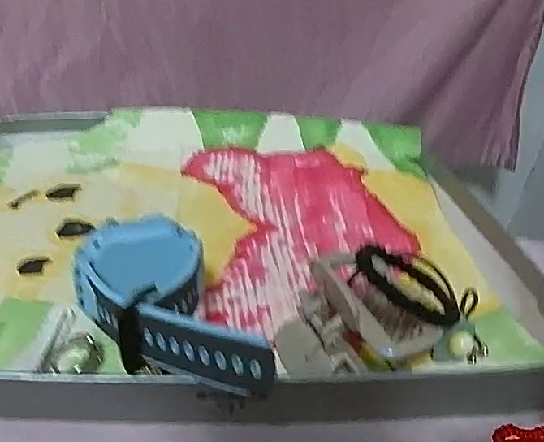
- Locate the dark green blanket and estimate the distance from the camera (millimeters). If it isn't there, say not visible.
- not visible
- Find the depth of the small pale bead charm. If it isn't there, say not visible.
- 208 mm
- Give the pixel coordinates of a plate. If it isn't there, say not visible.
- not visible
